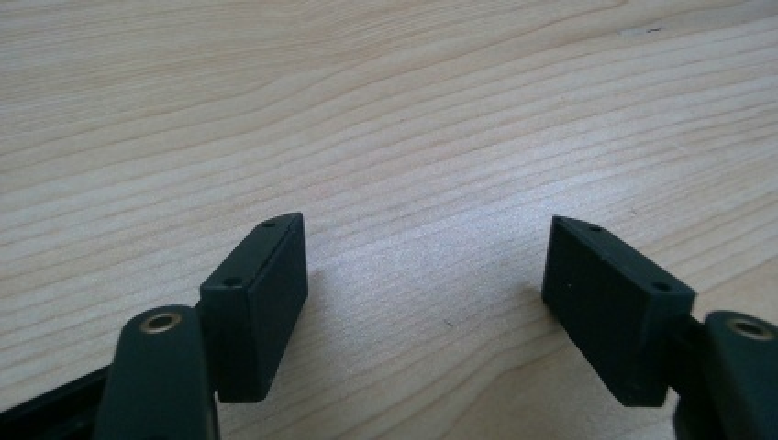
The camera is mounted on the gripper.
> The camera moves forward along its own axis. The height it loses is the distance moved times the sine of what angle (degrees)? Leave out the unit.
61
